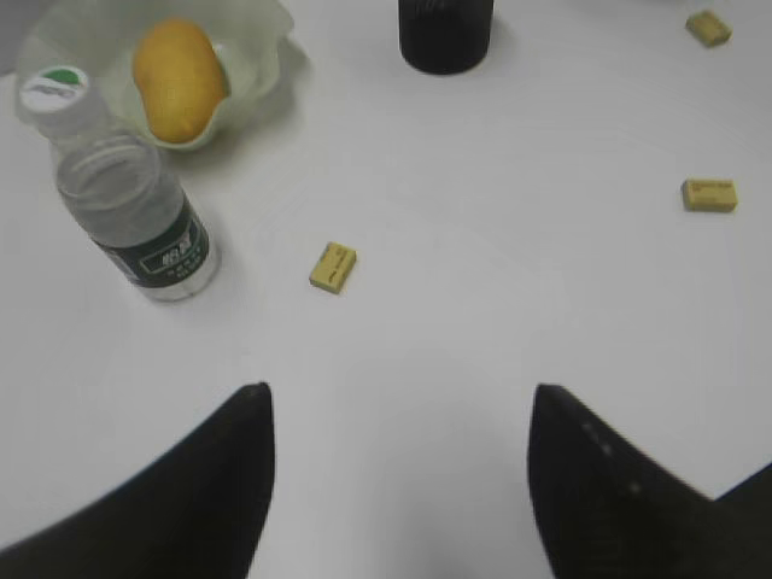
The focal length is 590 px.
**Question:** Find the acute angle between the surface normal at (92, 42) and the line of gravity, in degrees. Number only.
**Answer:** 63

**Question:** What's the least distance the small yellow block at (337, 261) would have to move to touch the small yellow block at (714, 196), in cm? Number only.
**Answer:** 23

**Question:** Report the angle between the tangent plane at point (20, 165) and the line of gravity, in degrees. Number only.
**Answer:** 90

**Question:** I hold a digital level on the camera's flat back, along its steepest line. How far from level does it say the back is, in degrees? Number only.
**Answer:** 28

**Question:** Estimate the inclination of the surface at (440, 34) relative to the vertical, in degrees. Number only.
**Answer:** 0

